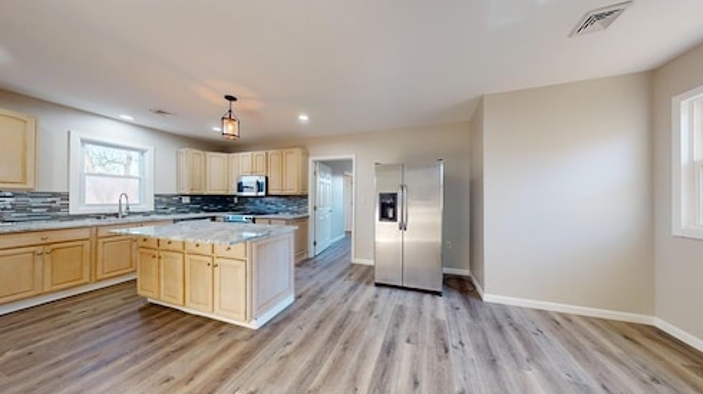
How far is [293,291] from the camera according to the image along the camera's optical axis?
10.2 ft

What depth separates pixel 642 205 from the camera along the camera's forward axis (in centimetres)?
235

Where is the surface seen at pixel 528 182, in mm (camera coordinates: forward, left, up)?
(2764, -2026, 165)

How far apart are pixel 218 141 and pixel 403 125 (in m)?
3.97

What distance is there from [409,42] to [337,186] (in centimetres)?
524

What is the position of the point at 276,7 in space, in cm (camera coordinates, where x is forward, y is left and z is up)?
(169, 46, 121)

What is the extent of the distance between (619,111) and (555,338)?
2.32m

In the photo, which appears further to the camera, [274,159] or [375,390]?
[274,159]

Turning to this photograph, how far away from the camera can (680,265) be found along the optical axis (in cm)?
207

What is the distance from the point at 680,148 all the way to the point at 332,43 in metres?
3.12

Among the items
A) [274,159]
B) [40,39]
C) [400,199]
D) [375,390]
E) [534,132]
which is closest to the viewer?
[375,390]

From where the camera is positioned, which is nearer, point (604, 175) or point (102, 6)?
point (102, 6)

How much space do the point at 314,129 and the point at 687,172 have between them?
4465 mm

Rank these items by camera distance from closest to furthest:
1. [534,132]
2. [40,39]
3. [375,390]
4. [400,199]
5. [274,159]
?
[375,390], [40,39], [534,132], [400,199], [274,159]

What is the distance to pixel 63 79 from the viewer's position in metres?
2.91

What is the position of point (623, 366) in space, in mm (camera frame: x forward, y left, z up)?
(1799, -2071, -1274)

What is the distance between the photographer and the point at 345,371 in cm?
188

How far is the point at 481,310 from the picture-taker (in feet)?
9.10

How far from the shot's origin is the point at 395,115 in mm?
3798

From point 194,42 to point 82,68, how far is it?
4.66 ft

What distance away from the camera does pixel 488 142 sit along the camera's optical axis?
2.94 metres

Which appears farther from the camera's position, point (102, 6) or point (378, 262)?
point (378, 262)

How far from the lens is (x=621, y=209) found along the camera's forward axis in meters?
2.41
